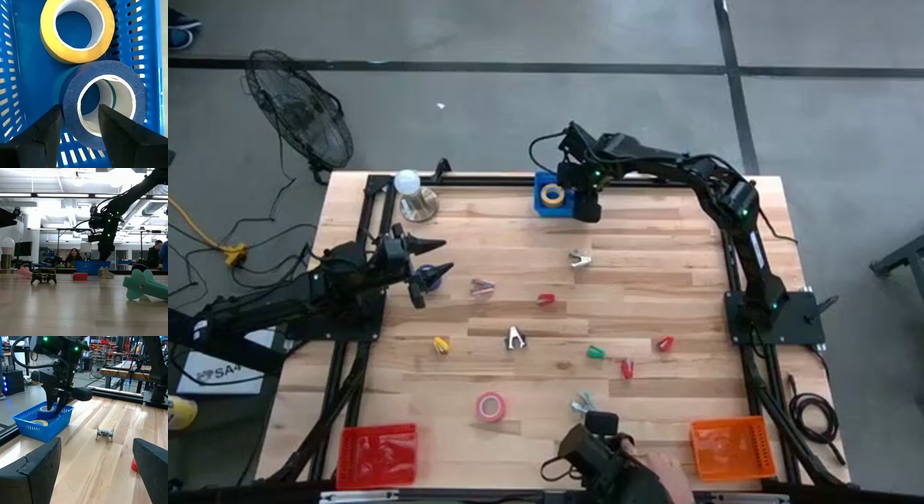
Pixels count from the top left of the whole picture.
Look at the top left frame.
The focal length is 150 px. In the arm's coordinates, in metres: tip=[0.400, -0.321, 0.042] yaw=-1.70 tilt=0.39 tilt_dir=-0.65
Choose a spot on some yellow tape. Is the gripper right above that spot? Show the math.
Yellow tape: at (76, 28)
Where the gripper would land: (82, 109)
Gap right in the picture ≈ 0.006 m, ignoring height (the point only appears left of the landing spot because of the viewpoint)
Gap up in the picture ≈ 0.071 m
Picture right, in the arm's axes = (cos(yaw), sin(yaw)) = (cos(-1.70), sin(-1.70)) = (-0.129, -0.992)
Picture up, in the arm's axes = (-sin(yaw), cos(yaw)) = (0.992, -0.129)
Move = gap right * picture right + gap up * picture up = 0.006 * (-0.129, -0.992) + 0.071 * (0.992, -0.129) = (0.070, -0.015) m
Target = tip + move = (0.400, -0.321) + (0.070, -0.015) = (0.470, -0.336) m
Distance to move = sqrt(0.070^2 + (-0.015)^2) = 0.072 m
Lined up (within 0.02 m)? 0.072 >= 0.02, so no
